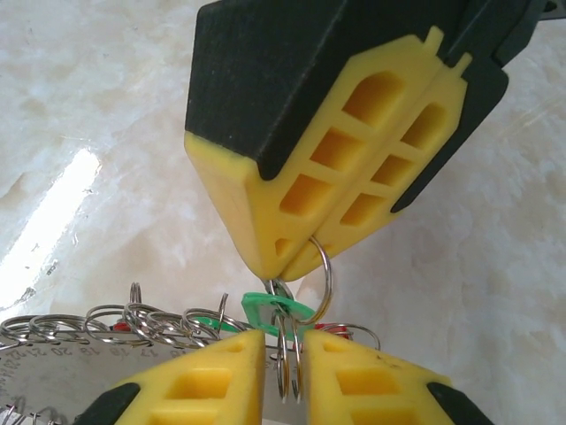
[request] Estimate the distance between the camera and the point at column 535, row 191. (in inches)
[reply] 12.9
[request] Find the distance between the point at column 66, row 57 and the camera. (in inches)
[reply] 9.6
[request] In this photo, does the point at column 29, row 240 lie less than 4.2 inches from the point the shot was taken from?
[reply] no
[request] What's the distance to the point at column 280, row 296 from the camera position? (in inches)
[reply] 3.6
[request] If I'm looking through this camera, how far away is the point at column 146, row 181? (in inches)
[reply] 8.9
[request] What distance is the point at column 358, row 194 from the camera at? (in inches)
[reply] 3.2
